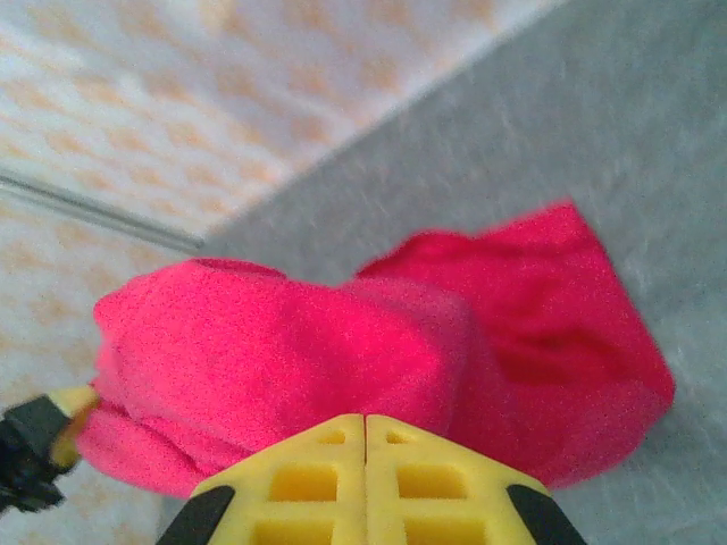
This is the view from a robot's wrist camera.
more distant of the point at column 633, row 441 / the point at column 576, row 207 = The point at column 576, row 207
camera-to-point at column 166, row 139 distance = 66.9 cm
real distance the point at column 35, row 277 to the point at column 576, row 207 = 81.5 cm
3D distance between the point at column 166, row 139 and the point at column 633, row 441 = 68.6 cm
